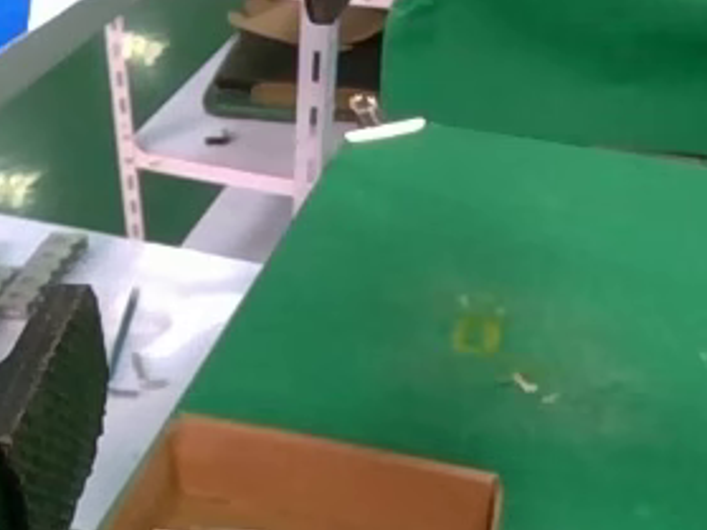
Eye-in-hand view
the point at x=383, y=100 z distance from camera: 148 centimeters.
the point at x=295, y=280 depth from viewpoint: 78 centimeters.
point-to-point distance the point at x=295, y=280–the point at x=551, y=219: 22 centimeters.
